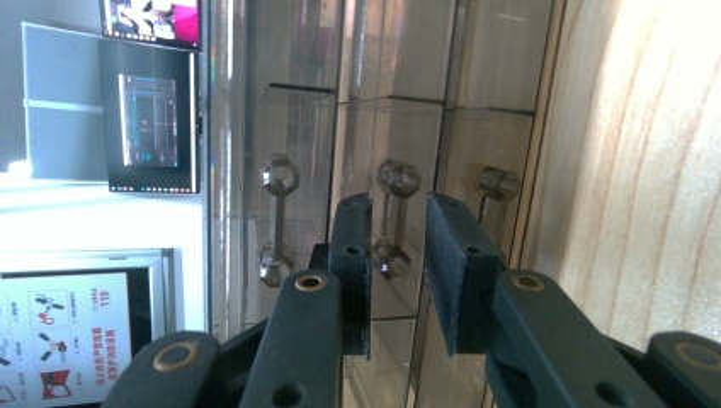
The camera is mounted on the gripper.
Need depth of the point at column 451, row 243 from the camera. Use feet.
Maybe 0.3 ft.
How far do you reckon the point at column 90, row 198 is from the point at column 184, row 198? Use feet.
It's about 1.3 ft.
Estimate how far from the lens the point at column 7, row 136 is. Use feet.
Around 5.3 ft.
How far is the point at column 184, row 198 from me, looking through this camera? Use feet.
About 5.2 ft from the camera.
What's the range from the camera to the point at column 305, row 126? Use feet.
Roughly 0.3 ft.
